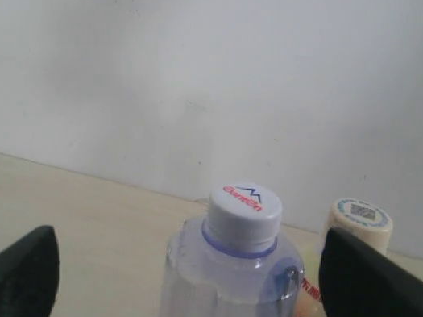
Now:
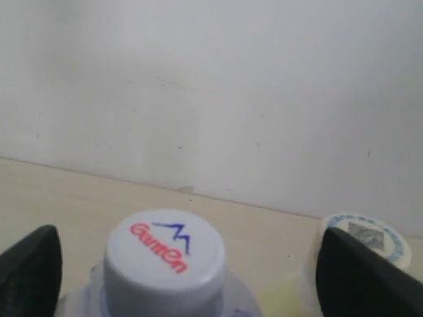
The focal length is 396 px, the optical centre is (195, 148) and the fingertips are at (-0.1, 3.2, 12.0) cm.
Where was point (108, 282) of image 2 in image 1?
[213, 216]
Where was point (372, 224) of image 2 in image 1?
[368, 205]
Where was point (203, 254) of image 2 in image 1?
[270, 204]
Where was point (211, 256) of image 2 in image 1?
[275, 205]
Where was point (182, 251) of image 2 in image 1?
[257, 201]
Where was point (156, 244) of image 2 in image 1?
[241, 197]
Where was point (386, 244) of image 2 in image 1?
[376, 217]
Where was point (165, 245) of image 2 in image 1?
[246, 198]
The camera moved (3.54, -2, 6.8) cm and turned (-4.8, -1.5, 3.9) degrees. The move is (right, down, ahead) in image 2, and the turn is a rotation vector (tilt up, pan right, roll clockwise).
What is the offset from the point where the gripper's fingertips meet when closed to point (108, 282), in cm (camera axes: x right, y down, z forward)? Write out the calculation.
Same point in image 1: (213, 216)
Lens distortion: small
Corrected for the turn = (213, 216) rotated by (4.8, 1.5, -3.9) degrees = (227, 181)
Shift in x = 227 − 108 = 119 px
Pixels from centre = 227 − 195 = 32 px
Depth = (focal length × move right − pixels from centre × move ahead) ÷ shift = (396 × 3.54 − 32 × 6.8) ÷ 119 = (1401.84 − 217.6) ÷ 119 = 1184.24 ÷ 119 = 10.0 cm
Right of the camera = (x − centre x) × depth ÷ focal length = (108 − 195) × 10.0 ÷ 396 = -2.2 cm
Down from the camera = (y − centre y) × depth ÷ focal length = (282 − 148) × 10.0 ÷ 396 = 3.4 cm
From the fingertips = (right, down, depth) − fingertips = (-2.2, 3.4, 10.0) − (-0.1, 3.2, 12.0) = (-2.1, 0.2, -2.0) cm
Between the fingers? maybe
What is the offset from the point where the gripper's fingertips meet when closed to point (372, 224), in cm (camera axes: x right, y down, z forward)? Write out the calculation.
Same point in image 1: (368, 205)
Lens distortion: small
Corrected for the turn = (368, 205) rotated by (4.8, 1.5, -3.9) degrees = (382, 160)
Shift in y = 160 − 224 = -64 px
Pixels from centre = 160 − 148 = 12 px
Depth = (focal length × move down − pixels from centre × move ahead) ÷ shift = (396 × (-2) − 12 × 6.8) ÷ (-64) = (-792 − 81.6) ÷ (-64) = -873.6 ÷ (-64) = 13.7 cm
Right of the camera = (x − centre x) × depth ÷ focal length = (372 − 195) × 13.7 ÷ 396 = 6.1 cm
Down from the camera = (y − centre y) × depth ÷ focal length = (224 − 148) × 13.7 ÷ 396 = 2.6 cm
From the fingertips = (right, down, depth) − fingertips = (6.1, 2.6, 13.7) − (-0.1, 3.2, 12.0) = (6.2, -0.6, 1.7) cm
Between the fingers? no
